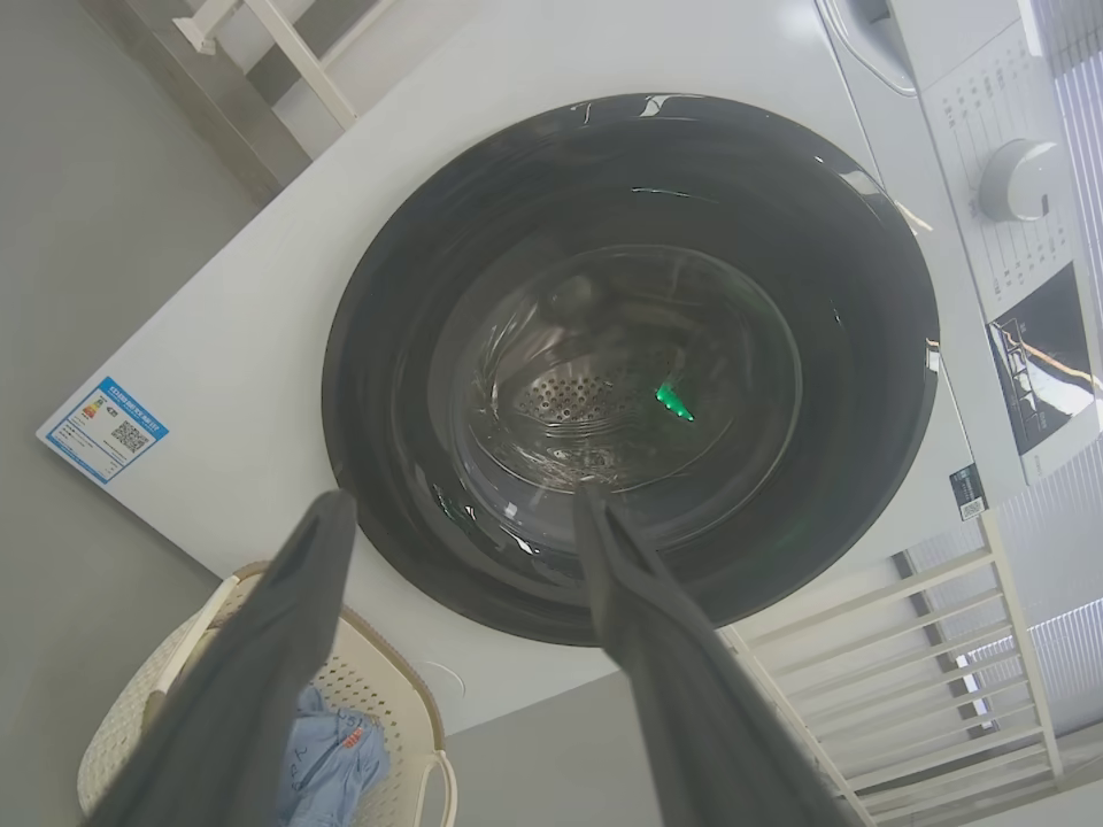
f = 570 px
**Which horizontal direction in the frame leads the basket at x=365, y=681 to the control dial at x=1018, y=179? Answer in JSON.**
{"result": "right"}

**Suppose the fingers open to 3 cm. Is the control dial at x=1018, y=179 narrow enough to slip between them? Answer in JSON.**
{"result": false}

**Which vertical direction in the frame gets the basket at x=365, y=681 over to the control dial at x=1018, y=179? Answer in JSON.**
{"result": "up"}

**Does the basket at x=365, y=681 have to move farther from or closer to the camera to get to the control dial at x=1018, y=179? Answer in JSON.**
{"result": "closer"}

